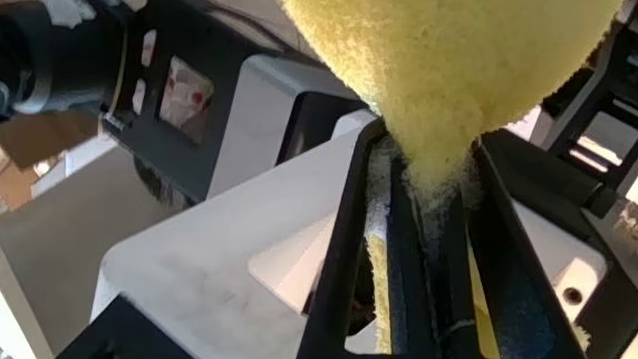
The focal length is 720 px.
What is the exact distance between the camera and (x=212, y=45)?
546 mm

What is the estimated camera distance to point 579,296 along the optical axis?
421 mm

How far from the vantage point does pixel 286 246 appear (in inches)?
13.58

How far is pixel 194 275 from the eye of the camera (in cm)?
30.9

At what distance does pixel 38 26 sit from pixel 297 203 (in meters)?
0.289

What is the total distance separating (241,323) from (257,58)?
268 millimetres

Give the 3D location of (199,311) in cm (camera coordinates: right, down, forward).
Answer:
(-4.8, 5.3, 29.3)

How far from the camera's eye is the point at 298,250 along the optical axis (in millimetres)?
347

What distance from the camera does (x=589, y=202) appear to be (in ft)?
1.680

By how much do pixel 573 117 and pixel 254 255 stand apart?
28.87 inches

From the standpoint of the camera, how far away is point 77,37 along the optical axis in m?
0.558

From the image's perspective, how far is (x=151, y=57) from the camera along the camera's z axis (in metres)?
0.591

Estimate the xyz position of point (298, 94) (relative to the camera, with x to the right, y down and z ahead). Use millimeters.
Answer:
(-14, -59, 500)

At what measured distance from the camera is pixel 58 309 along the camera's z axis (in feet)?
5.540

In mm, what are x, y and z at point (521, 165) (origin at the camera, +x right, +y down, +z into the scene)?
(146, -10, 515)
